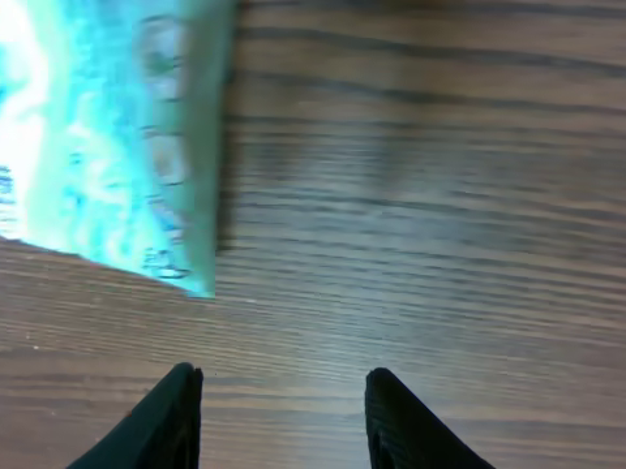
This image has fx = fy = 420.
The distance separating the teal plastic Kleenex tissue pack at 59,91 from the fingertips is 8 centimetres.
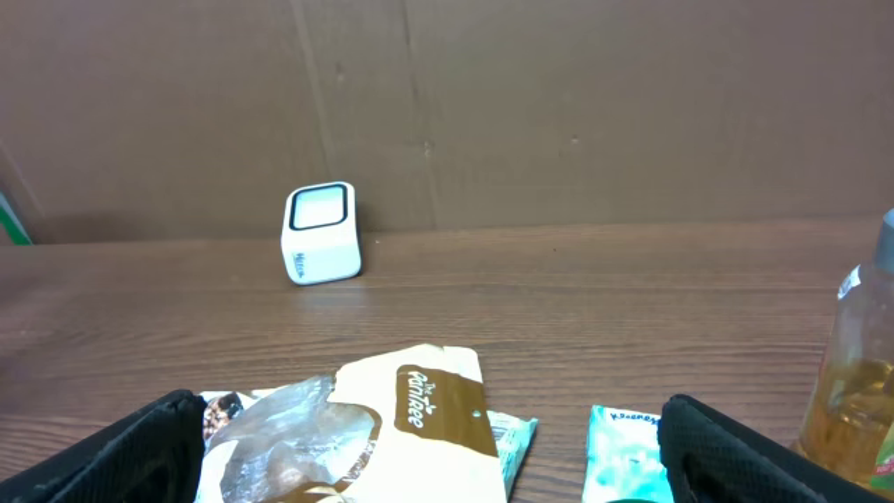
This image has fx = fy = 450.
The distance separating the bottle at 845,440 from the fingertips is 24 centimetres.
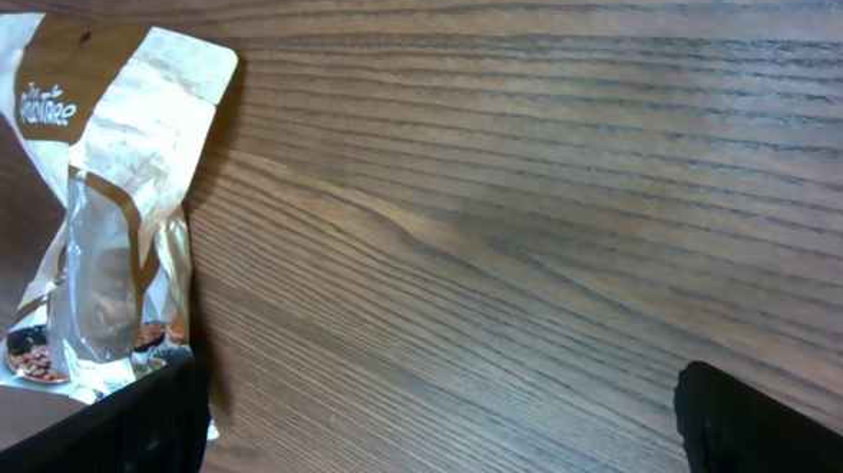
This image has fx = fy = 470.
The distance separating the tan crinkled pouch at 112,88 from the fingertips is 21 centimetres.
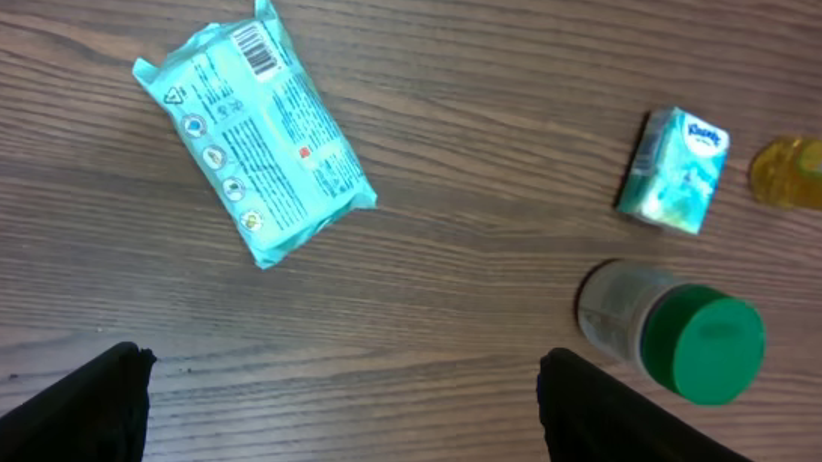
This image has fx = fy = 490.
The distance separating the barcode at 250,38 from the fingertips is 20 centimetres.
